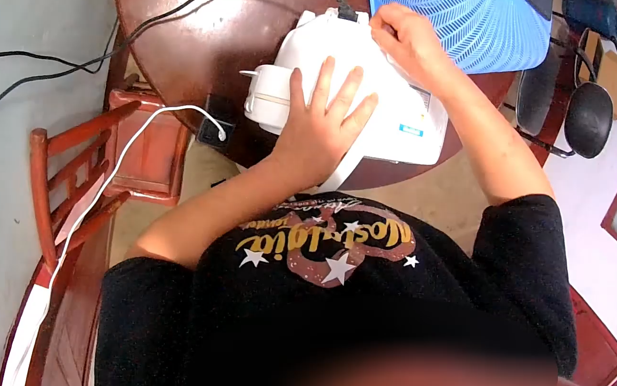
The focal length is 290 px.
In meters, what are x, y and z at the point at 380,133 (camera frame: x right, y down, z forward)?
(0.093, -0.075, 0.363)

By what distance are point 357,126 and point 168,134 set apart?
2.322 feet

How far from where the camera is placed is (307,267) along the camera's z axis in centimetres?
24.9

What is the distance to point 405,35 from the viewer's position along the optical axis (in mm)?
281

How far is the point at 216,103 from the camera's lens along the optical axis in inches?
21.42

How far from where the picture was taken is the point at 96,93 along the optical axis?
2.202 ft

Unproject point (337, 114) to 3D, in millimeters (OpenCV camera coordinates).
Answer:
(35, -91, 332)

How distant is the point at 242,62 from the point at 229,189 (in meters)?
0.313

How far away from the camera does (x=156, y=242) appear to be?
0.284 metres

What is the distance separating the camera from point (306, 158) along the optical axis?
335 mm

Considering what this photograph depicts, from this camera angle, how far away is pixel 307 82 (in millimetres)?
341

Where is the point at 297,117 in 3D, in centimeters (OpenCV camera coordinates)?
(-1.3, -8.8, 33.5)

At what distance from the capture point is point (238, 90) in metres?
0.546

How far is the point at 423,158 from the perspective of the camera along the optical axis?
0.418 m
